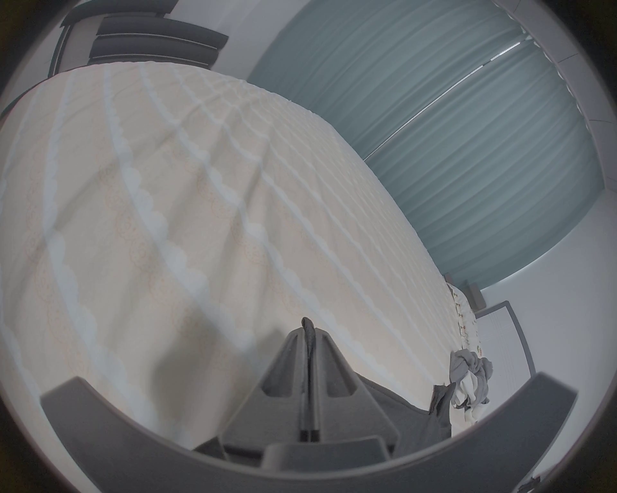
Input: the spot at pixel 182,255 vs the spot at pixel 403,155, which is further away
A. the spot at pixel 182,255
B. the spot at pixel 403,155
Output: B
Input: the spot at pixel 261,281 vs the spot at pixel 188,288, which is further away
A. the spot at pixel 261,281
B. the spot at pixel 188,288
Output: A
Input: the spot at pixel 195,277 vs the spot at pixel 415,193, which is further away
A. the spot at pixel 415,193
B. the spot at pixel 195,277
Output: A
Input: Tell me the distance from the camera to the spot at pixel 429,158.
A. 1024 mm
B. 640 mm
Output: A
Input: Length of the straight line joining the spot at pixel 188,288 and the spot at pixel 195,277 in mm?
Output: 10 mm
